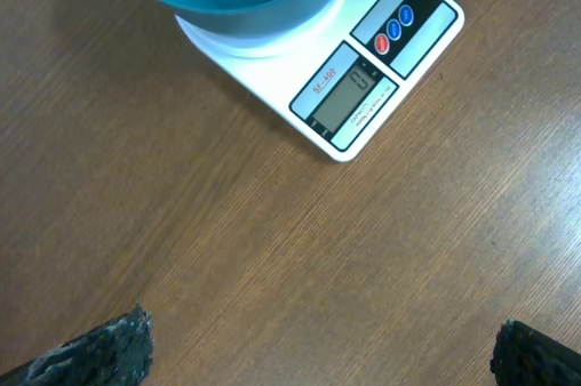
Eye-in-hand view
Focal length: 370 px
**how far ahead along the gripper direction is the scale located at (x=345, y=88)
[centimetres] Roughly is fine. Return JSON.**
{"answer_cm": 22}

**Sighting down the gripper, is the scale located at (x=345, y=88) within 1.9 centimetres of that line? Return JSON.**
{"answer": false}

